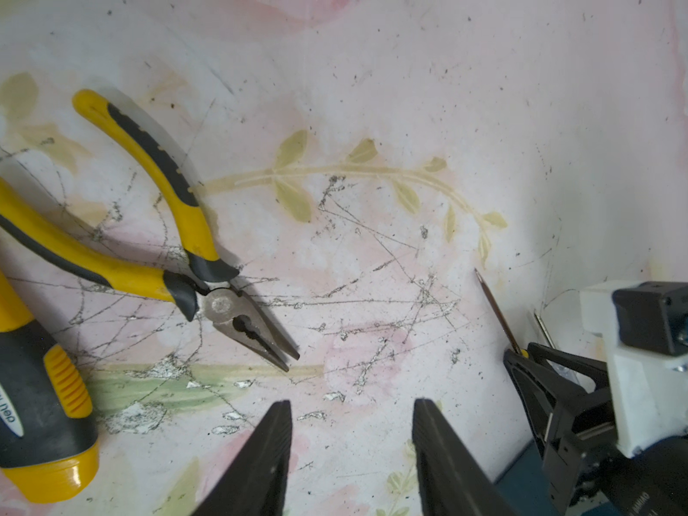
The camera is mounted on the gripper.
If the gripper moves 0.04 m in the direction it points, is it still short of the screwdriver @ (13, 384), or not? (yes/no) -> No
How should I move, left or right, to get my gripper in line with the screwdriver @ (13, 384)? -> left
